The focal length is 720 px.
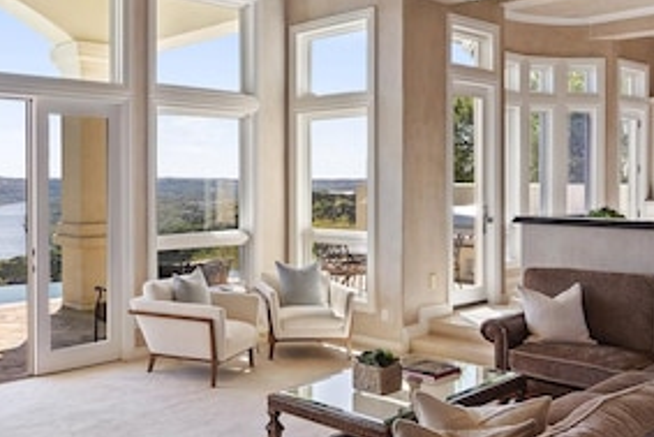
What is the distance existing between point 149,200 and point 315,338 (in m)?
1.78

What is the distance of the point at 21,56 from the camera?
5109mm

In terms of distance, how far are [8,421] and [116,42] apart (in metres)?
3.15

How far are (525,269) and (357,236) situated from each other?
1.65 m

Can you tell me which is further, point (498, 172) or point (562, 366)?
point (498, 172)

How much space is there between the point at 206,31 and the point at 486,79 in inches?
115

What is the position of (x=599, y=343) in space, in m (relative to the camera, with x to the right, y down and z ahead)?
(1.70, 0.80, 5.26)

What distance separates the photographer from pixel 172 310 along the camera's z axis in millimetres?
5198

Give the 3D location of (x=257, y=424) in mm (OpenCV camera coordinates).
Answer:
(-452, 1257, 4464)

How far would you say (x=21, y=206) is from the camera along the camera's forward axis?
17.3 ft

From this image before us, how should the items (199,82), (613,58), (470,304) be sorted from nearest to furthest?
1. (199,82)
2. (470,304)
3. (613,58)

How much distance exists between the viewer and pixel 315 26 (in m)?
6.96

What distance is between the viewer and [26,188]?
5233 mm

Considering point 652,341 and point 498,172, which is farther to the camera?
point 498,172

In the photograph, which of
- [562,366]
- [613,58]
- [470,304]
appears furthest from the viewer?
[613,58]

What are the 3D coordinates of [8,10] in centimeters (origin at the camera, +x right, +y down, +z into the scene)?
(-246, -162, 513)

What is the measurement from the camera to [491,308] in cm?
790

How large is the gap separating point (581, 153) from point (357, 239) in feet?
15.3

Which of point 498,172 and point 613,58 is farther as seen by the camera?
point 613,58

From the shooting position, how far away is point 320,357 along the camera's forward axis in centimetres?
625

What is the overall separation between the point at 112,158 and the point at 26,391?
1.99 m

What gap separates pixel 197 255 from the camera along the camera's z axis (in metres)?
6.44

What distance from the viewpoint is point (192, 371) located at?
18.4 ft
